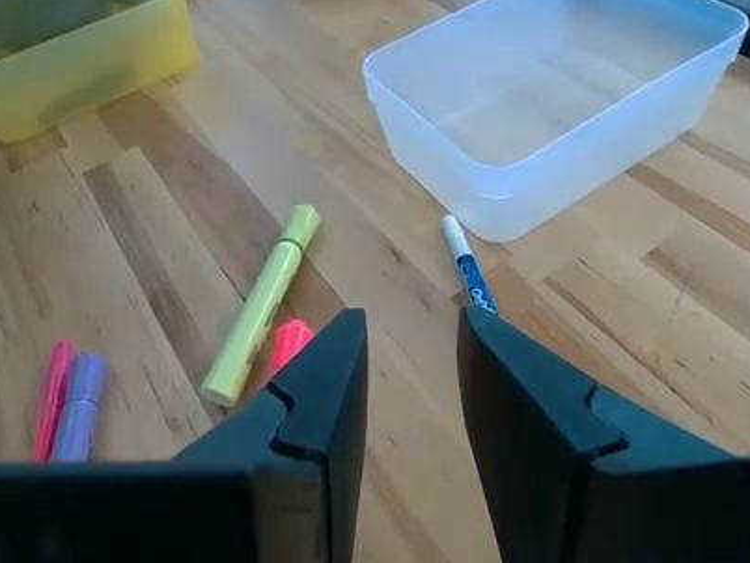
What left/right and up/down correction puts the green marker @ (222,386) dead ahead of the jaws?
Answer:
Left 0.076 metres; down 0.114 metres.
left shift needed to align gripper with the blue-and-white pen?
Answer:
No.
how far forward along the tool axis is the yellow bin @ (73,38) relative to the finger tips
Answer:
0.359 metres.
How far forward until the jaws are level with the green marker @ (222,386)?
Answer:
0.142 metres.
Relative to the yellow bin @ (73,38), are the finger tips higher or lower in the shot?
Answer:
Lower.
